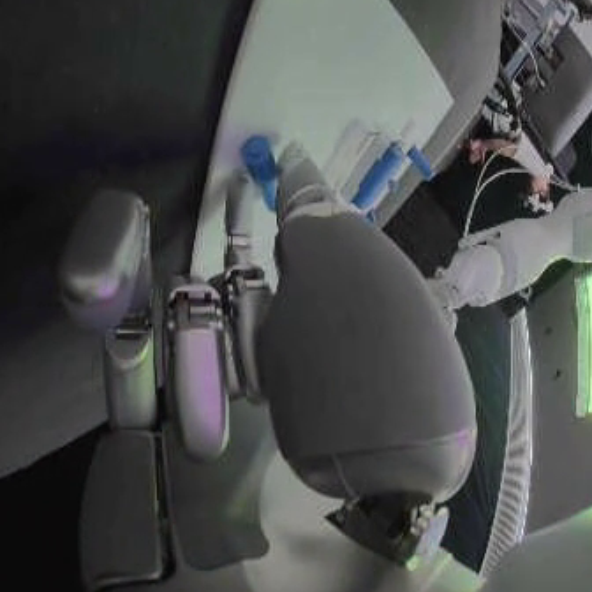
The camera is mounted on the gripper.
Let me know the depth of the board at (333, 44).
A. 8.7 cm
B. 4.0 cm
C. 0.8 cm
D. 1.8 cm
A. 8.7 cm
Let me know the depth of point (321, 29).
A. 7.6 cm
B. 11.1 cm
A. 7.6 cm
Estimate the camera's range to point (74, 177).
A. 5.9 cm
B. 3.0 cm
A. 5.9 cm
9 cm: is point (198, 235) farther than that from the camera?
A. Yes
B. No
A. Yes
